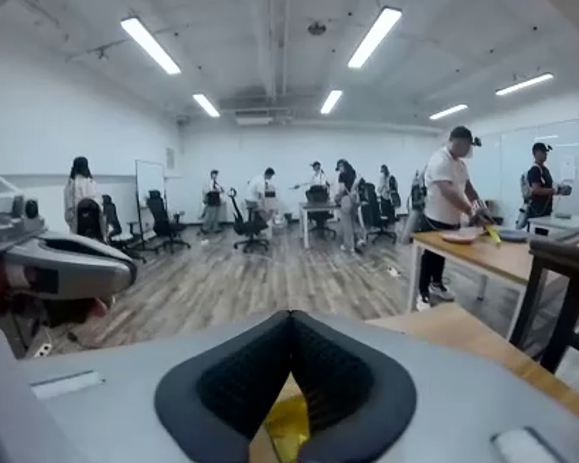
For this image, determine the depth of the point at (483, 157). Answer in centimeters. 384.4 cm
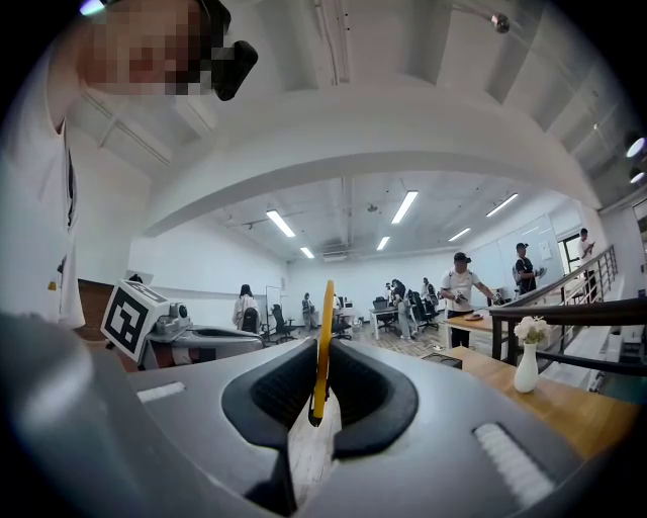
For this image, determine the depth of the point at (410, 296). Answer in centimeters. 345.8 cm
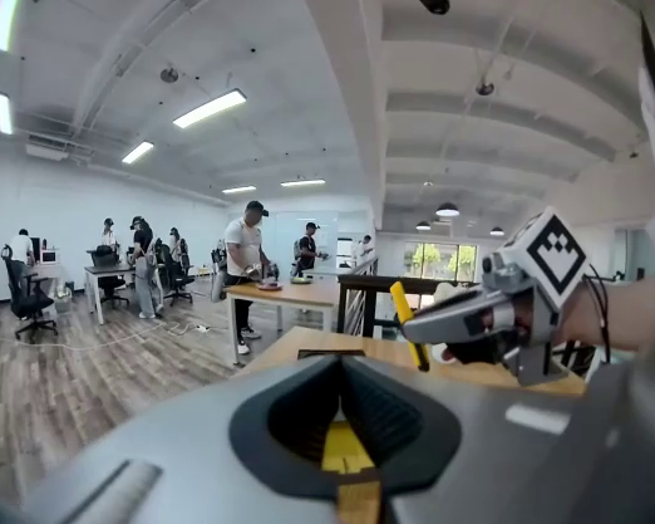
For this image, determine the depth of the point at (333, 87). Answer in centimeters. 238.5 cm
